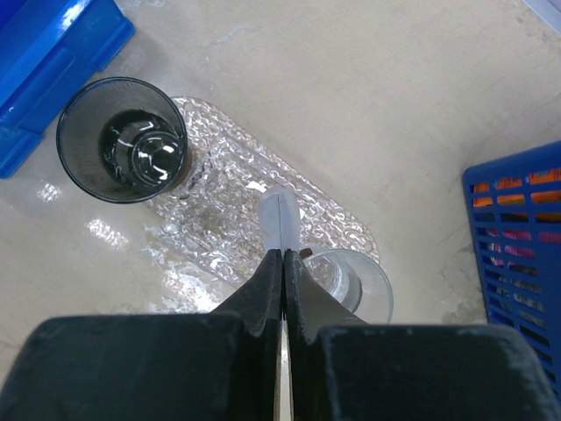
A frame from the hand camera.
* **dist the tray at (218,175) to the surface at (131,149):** 8.2cm
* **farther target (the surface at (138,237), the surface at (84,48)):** the surface at (138,237)
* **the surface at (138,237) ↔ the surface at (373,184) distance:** 24.3cm
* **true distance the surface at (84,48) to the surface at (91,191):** 14.2cm
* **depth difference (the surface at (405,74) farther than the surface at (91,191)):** 13.8cm
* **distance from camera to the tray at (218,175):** 34.0cm
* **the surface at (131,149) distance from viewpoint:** 29.1cm
